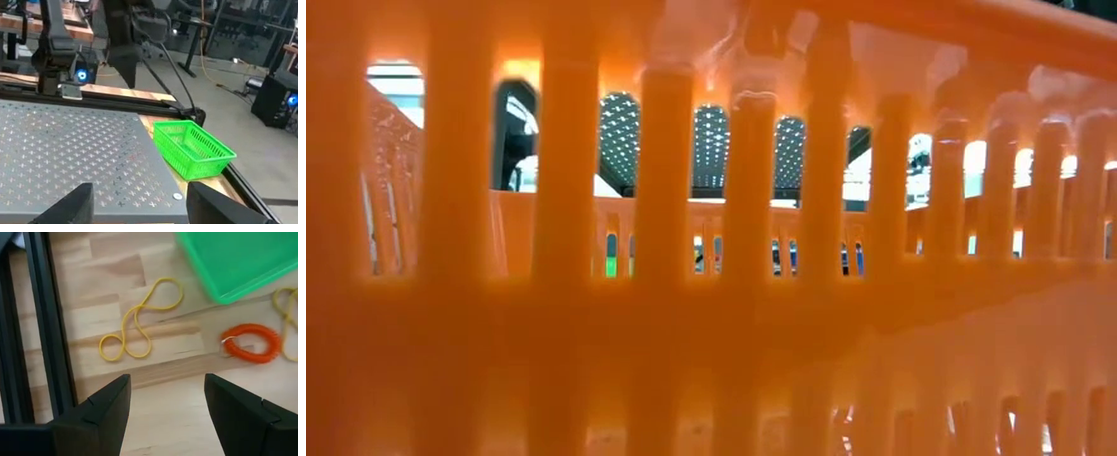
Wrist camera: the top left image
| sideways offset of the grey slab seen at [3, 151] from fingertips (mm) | left by 128 |
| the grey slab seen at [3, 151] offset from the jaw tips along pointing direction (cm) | 18.2 |
